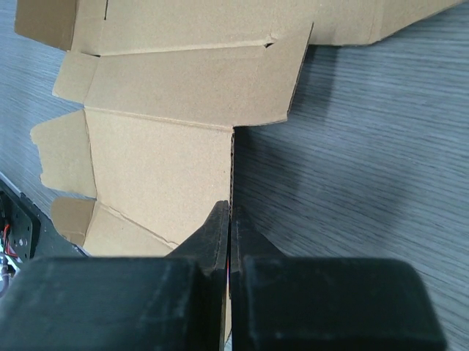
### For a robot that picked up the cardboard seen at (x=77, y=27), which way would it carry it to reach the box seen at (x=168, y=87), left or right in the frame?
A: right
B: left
A

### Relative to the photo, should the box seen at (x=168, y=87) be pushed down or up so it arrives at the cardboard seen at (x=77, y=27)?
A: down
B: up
B

